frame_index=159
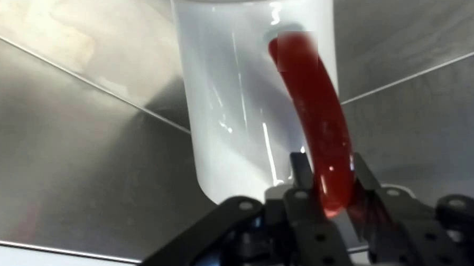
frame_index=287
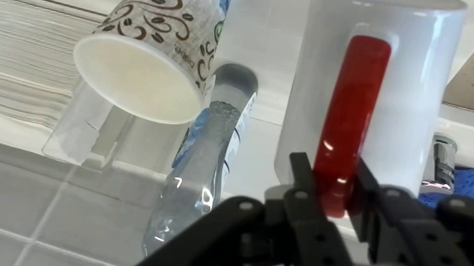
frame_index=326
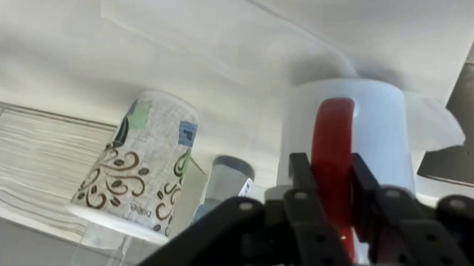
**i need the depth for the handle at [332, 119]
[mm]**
The handle at [332, 119] lies at roughly 174 mm from the camera.

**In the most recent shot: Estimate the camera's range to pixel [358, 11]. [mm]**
The camera sees pixel [358, 11] at a depth of 187 mm.

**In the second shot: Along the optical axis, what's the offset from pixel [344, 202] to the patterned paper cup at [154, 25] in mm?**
Compared with pixel [344, 202], the patterned paper cup at [154, 25] is farther from the lens by 88 mm.

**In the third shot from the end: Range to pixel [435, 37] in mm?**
Pixel [435, 37] lies at roughly 303 mm from the camera.

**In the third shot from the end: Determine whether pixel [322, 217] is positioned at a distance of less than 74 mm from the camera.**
nope

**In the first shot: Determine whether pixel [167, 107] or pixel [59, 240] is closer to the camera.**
When pixel [167, 107] and pixel [59, 240] are compared by distance to the camera, the closer is pixel [59, 240].

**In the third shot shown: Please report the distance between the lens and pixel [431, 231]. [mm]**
The depth of pixel [431, 231] is 98 mm.

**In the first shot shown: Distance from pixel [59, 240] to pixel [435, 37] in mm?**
The distance from pixel [435, 37] to pixel [59, 240] is 320 mm.

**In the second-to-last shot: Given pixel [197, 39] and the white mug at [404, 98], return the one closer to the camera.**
Of pixel [197, 39] and the white mug at [404, 98], the one in front from the camera's view is the white mug at [404, 98].

